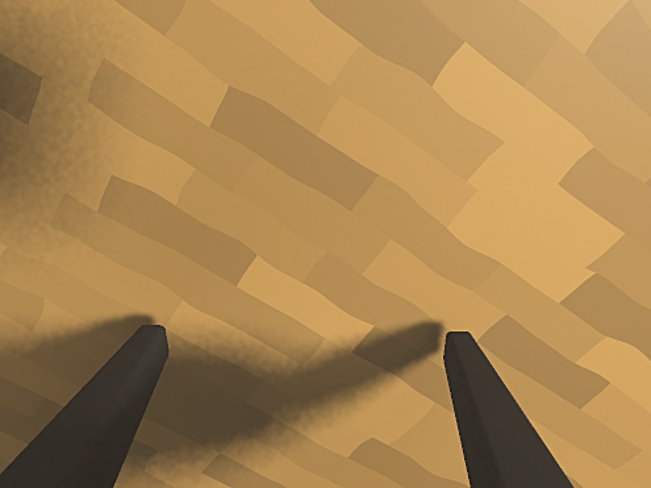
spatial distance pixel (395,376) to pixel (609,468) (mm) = 78
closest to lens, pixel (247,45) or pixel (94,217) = pixel (247,45)
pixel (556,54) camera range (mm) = 116
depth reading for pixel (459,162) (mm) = 128
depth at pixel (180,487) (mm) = 187
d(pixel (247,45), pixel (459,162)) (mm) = 54
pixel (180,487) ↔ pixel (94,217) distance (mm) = 101
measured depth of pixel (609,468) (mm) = 172
